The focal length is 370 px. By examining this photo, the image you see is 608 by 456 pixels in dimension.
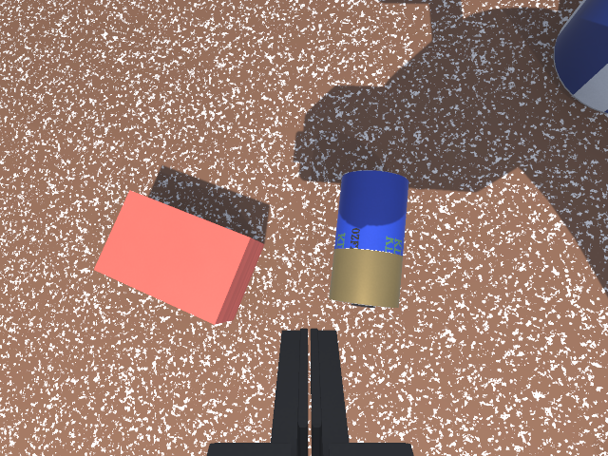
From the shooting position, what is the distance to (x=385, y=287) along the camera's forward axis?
0.16 metres

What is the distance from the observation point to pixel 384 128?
20.6cm

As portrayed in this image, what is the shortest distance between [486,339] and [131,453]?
0.636 ft

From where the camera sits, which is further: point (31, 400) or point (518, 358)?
point (31, 400)

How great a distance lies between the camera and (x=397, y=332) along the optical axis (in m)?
0.19

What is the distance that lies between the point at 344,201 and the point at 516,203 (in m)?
0.09

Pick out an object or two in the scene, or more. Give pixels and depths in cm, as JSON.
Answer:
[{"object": "block", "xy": [180, 258], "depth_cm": 18.3}, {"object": "battery", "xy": [370, 239], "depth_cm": 16.4}]

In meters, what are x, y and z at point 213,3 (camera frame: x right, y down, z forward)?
(-0.058, -0.143, 0.236)

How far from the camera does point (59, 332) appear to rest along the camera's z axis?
215 mm

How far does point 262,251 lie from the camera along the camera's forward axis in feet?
0.67

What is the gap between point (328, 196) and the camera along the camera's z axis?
20.5 cm

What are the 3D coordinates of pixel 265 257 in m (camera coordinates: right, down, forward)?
(-0.021, 0.016, 0.204)

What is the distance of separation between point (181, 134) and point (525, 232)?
19.8cm

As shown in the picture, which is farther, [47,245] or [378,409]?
[47,245]

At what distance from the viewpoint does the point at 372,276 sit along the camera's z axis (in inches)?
6.38

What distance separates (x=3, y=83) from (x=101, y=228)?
0.13 metres

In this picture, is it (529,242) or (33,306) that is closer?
(529,242)

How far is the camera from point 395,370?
0.18 m
